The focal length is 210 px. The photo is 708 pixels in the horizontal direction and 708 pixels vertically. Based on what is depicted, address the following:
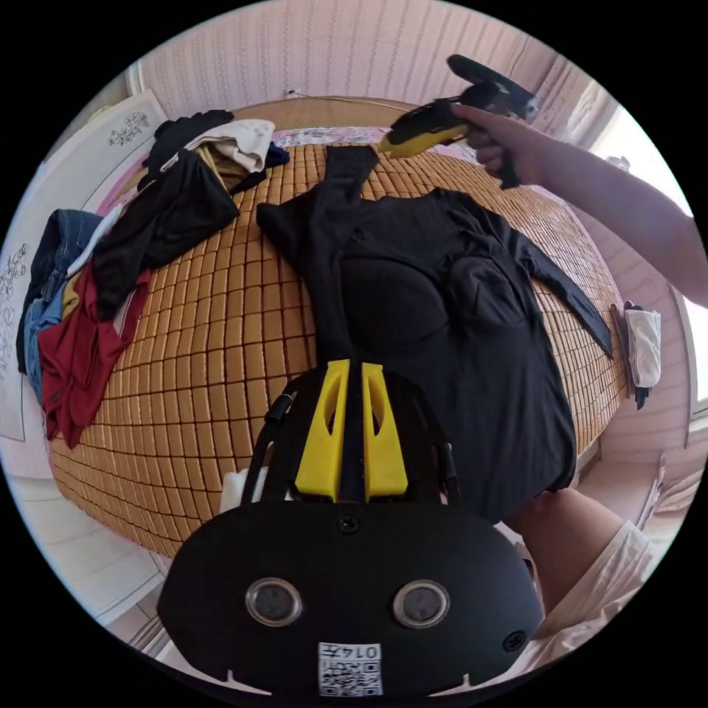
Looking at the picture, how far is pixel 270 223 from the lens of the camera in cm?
24.0

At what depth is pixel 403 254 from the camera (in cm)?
25.9

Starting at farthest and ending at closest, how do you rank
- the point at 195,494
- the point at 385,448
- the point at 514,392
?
1. the point at 514,392
2. the point at 195,494
3. the point at 385,448

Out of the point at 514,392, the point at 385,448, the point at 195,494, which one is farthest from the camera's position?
the point at 514,392

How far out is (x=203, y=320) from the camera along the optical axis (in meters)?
0.213

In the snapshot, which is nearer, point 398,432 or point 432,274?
point 398,432

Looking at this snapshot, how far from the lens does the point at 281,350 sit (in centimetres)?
21.4

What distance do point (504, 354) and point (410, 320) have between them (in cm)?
14.3

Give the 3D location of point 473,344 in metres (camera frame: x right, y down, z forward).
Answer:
(0.145, -0.022, 0.232)

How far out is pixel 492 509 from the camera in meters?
0.191

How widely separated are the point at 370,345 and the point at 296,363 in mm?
80

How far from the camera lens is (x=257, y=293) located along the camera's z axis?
228 mm

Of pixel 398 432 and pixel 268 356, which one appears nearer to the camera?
pixel 398 432

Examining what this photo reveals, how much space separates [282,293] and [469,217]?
368 millimetres

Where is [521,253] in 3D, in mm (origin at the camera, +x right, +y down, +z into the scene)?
(336, -223, 310)

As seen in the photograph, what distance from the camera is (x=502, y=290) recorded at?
0.266 meters

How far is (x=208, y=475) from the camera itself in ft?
0.570

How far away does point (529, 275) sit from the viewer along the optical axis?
30.2 centimetres

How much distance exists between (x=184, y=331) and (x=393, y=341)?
259mm

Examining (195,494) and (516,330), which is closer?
(195,494)

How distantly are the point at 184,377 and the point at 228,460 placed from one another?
110 mm

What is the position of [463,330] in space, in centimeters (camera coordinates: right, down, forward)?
(13.1, -4.0, 23.4)

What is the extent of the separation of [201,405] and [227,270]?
17.6 cm
